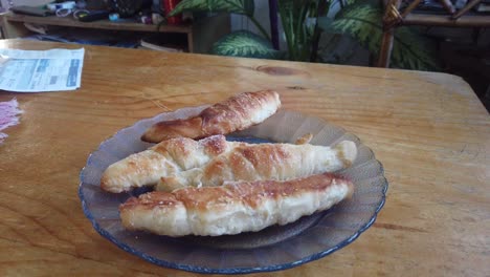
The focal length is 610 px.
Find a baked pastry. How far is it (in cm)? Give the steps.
Pixel: (232, 207)
Endpoints: (121, 219), (352, 192)
Apparent size = sqrt((352 - 121)^2 + (219 - 192)^2) = 233 px
Actual size ≈ 18.1 cm
Depth = focal length * actual size / apparent size = 610 * 18.1 / 233 = 47.4 cm
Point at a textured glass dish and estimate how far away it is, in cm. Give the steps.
Pixel: (244, 244)
Endpoints: (83, 207), (382, 203)
Apparent size = sqrt((382 - 83)^2 + (207 - 203)^2) = 299 px
Actual size ≈ 24.3 cm
Depth = focal length * actual size / apparent size = 610 * 24.3 / 299 = 49.6 cm
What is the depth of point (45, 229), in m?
0.543
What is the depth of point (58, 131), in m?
0.721
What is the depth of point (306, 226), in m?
0.505
